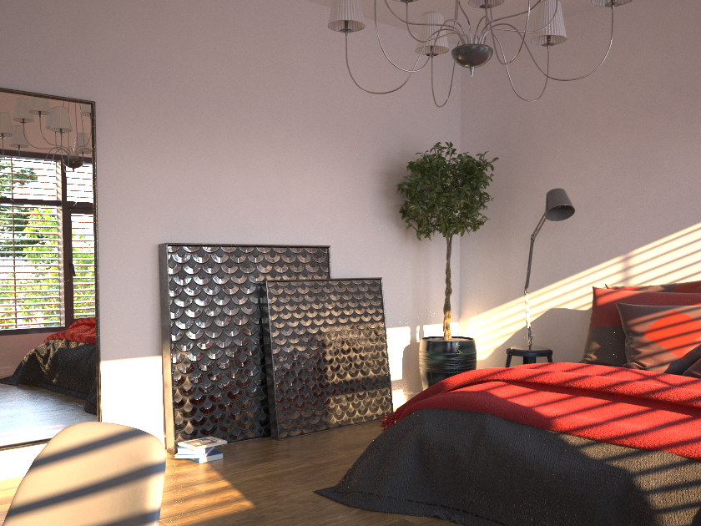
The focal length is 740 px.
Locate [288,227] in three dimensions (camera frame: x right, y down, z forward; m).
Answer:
(-0.42, -0.24, 5.05)

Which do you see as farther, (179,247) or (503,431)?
(179,247)

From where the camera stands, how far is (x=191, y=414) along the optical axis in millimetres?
4402

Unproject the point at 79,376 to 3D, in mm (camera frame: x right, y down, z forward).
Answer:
(-1496, 631, 4092)

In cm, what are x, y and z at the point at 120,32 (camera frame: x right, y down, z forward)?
(-130, -130, 428)

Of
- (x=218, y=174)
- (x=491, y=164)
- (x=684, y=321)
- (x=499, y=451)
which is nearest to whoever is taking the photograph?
(x=499, y=451)

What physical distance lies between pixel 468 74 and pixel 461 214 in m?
1.39

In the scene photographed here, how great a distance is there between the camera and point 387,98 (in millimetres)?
5664

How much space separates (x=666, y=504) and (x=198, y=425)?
279 cm

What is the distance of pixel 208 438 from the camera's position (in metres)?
4.30

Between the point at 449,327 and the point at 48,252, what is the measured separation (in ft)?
9.49

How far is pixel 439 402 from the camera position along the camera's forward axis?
11.3 ft

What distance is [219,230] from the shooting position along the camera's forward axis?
4696 mm

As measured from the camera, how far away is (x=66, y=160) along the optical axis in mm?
4060

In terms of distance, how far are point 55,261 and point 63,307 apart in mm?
252

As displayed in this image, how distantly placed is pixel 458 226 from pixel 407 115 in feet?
3.33

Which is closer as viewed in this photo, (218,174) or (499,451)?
(499,451)

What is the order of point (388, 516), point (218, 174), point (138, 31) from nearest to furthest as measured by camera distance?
point (388, 516)
point (138, 31)
point (218, 174)

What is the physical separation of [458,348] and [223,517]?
258 centimetres

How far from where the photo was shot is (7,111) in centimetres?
387

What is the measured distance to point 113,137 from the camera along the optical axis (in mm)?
4246

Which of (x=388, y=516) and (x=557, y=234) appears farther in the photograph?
(x=557, y=234)

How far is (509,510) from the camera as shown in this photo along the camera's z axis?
3006 mm
